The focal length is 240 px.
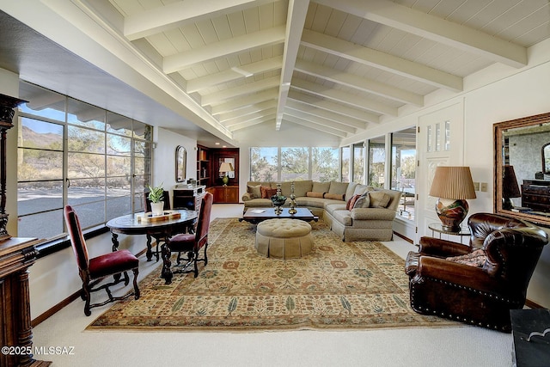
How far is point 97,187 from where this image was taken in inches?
129

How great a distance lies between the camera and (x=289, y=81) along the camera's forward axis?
380 cm

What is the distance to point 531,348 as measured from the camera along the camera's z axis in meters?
1.26

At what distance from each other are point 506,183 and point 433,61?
167 cm

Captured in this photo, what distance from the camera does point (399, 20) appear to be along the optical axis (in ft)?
7.21

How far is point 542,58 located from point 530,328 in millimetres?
2396

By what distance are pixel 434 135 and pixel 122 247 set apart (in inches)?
198

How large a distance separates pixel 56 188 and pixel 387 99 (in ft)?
17.4

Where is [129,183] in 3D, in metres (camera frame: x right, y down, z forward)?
(-2.48, 0.00, 4.09)

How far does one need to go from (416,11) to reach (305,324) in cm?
301

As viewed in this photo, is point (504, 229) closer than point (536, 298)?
Yes

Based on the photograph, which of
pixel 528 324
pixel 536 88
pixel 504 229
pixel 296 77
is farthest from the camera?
pixel 296 77

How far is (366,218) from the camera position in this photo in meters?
4.50

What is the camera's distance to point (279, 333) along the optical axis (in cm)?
201

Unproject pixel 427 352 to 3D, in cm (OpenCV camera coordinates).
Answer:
(115, 127, 181)

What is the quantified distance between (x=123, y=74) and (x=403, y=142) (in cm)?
491

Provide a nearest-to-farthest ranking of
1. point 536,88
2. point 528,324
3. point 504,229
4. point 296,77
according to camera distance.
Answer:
1. point 528,324
2. point 504,229
3. point 536,88
4. point 296,77

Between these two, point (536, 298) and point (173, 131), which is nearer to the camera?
point (536, 298)

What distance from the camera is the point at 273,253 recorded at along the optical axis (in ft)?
12.0

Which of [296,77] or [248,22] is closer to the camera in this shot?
[248,22]

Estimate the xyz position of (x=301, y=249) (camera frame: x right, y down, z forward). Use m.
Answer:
(0.40, 1.02, 3.69)

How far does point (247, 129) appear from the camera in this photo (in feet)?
29.7

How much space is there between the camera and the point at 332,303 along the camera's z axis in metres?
2.43
